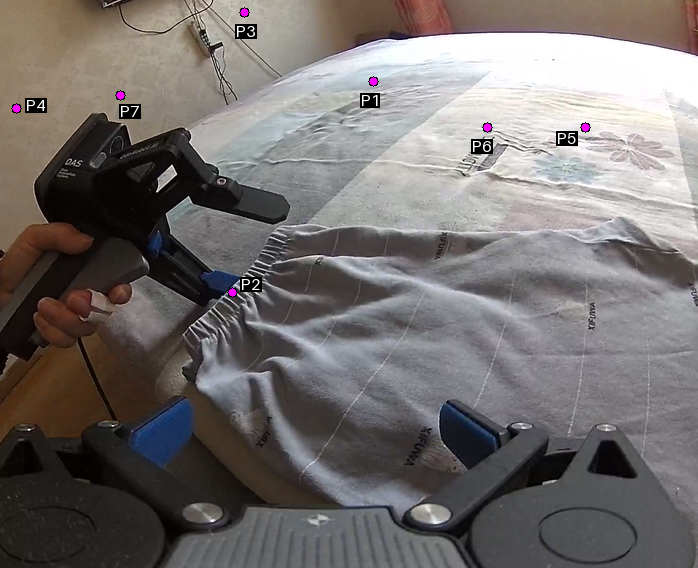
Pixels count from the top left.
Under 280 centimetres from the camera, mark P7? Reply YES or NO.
YES.
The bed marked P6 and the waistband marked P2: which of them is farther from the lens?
The bed.
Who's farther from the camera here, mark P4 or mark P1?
Mark P4.
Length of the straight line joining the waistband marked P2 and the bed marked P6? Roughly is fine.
Around 38 centimetres.
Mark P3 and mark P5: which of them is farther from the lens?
Mark P3.
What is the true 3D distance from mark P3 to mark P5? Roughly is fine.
Around 199 centimetres.
